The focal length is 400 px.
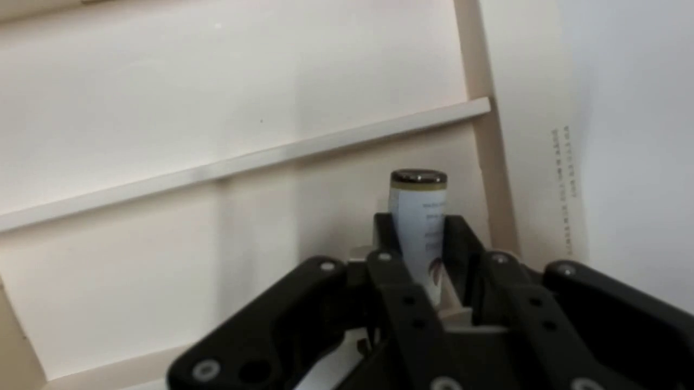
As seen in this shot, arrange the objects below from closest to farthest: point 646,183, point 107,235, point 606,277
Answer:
1. point 606,277
2. point 107,235
3. point 646,183

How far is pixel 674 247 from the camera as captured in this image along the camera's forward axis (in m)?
0.23

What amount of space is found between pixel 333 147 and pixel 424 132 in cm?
4.7

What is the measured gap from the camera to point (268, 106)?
0.613 ft

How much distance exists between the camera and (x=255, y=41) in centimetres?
18.1

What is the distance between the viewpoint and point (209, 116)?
185 millimetres

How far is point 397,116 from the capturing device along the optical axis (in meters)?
0.19

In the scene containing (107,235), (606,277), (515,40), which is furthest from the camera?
(107,235)

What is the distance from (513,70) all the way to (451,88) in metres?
0.03

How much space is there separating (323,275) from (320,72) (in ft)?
0.36

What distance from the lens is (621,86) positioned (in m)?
0.21

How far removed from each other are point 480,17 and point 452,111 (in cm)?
4.1

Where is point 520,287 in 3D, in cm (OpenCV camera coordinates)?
(4.5, 2.4, 10.3)

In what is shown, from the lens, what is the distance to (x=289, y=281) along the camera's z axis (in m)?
0.11

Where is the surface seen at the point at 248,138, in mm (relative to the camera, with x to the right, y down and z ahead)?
(-48, -28, 189)

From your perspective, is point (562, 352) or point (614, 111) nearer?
point (562, 352)

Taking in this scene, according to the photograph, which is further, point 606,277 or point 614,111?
point 614,111

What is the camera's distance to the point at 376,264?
0.12 metres

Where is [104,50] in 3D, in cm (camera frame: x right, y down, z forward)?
(-10.8, -6.5, 17.6)

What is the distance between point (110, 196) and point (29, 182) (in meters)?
0.04

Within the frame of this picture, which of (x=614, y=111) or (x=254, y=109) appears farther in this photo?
(x=614, y=111)

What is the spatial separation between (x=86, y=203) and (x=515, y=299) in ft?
0.60

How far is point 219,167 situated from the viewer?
7.31 inches
